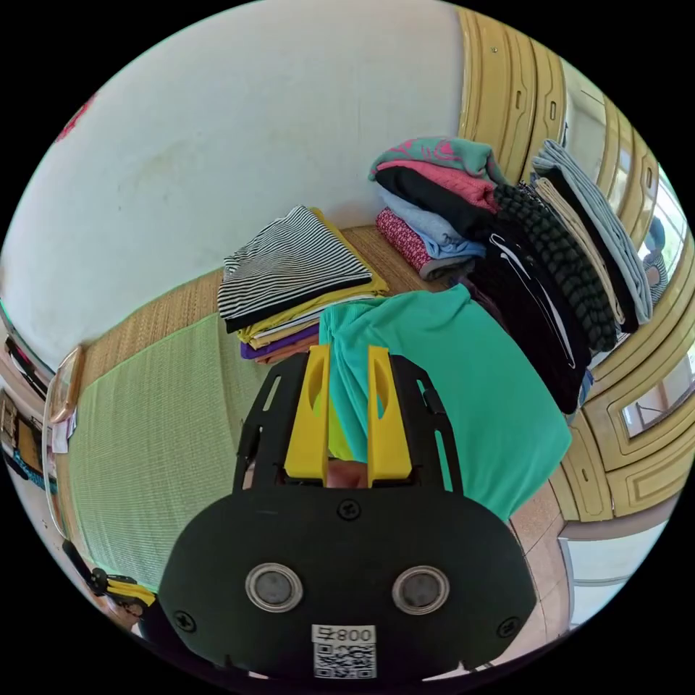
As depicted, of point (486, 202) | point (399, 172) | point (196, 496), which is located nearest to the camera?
point (196, 496)

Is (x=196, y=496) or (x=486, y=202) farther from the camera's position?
(x=486, y=202)

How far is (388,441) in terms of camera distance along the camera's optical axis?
69 millimetres

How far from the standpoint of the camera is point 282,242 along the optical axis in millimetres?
558

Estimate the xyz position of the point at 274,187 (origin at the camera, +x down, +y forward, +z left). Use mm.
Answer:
(-649, 603, 298)

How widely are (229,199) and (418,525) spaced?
95.0 centimetres

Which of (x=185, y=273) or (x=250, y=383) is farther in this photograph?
(x=185, y=273)

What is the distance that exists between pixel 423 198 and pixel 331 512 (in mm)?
803

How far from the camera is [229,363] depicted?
0.530 metres

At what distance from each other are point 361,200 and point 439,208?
17.17 inches

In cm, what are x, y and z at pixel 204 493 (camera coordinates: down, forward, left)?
(33.9, 34.9, 35.9)

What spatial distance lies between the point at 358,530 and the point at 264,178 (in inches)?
36.86

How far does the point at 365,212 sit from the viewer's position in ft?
2.803

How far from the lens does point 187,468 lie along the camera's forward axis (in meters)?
0.376

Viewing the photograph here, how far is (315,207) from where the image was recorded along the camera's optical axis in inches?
27.52

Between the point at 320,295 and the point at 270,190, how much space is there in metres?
0.573

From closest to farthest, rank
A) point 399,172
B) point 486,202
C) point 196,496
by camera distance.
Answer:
point 196,496
point 486,202
point 399,172

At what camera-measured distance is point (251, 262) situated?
20.75 inches

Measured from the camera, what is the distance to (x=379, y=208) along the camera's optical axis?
2.818ft

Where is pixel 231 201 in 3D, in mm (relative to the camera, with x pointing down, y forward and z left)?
(-585, 570, 460)

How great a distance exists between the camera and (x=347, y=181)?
2.280 ft

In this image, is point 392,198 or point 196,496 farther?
point 392,198

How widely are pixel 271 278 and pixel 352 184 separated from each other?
63.9 centimetres
